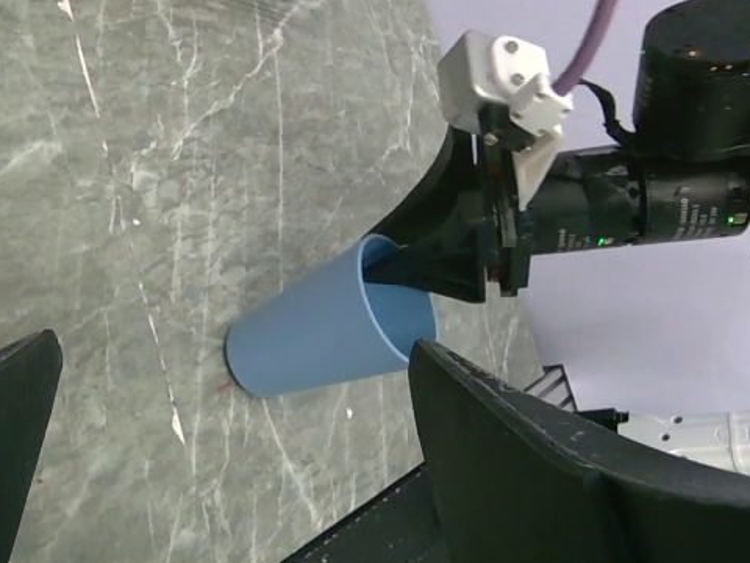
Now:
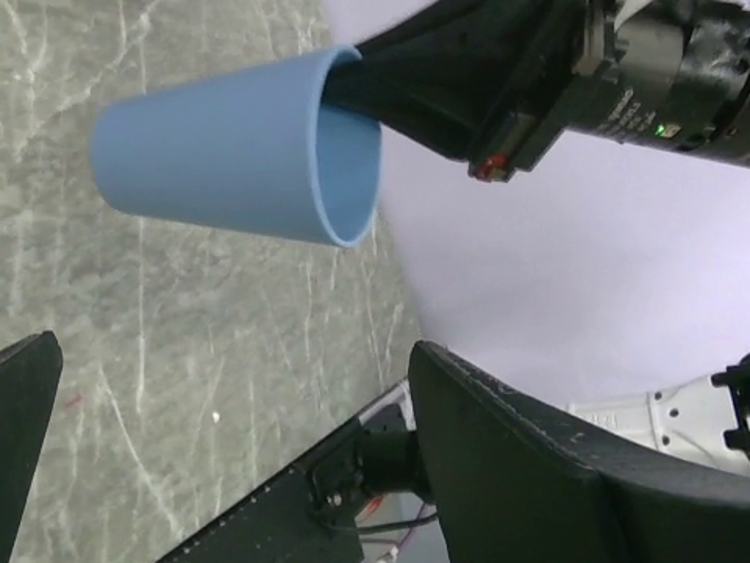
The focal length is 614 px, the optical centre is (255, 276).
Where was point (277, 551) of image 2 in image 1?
[408, 553]
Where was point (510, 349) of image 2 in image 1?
[633, 366]
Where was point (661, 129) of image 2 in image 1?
moved
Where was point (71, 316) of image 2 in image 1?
[222, 305]
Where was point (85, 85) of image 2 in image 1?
[229, 91]
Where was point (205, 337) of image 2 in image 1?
hidden
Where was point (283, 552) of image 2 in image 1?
[414, 555]
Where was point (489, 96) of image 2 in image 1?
moved
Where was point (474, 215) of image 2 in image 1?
hidden
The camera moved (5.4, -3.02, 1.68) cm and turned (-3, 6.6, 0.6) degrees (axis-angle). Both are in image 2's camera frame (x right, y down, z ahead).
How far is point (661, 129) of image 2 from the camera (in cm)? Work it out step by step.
In image 1: it moved, so can't triangulate
Depth ≈ 23.3 cm
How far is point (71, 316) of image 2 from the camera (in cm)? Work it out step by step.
In image 1: (222, 305)
Lens distortion: small
Without the rotation = (222, 305) rotated by (3, -6.6, -0.6) degrees = (151, 274)
Disparity in x = 151 − 71 = 80 px
Pixels from centre = 151 − 255 = -104 px
Depth = (focal length × move right − pixels from centre × move ahead) ÷ disparity = (614 × 5.4 − (-104) × 1.68) ÷ 80 = (3315.6 − (-174.72)) ÷ 80 = 3490.32 ÷ 80 = 43.6 cm
